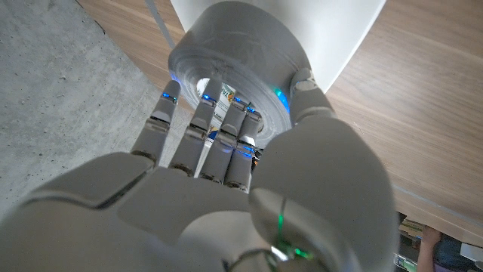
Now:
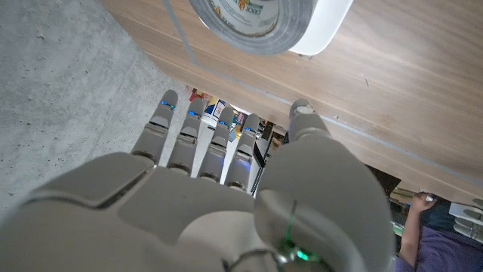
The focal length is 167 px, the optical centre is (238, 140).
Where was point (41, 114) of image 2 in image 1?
[53, 145]
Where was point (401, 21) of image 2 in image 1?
[384, 89]
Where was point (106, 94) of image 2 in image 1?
[115, 123]
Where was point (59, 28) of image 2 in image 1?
[80, 69]
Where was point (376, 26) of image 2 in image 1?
[364, 90]
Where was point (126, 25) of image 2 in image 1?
[139, 64]
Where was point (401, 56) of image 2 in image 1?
[389, 114]
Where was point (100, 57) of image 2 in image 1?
[113, 91]
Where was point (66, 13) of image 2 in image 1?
[87, 57]
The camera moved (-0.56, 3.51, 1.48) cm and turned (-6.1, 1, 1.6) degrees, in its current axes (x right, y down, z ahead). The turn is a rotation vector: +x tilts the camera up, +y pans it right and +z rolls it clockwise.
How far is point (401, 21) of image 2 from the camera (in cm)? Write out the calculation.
In image 1: (384, 89)
Lens distortion: small, but non-square pixels can throw off triangulation
Depth ≈ 17.5 cm
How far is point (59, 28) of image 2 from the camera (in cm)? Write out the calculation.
In image 1: (80, 69)
Lens distortion: small, but non-square pixels can throw off triangulation
Depth ≈ 35.1 cm
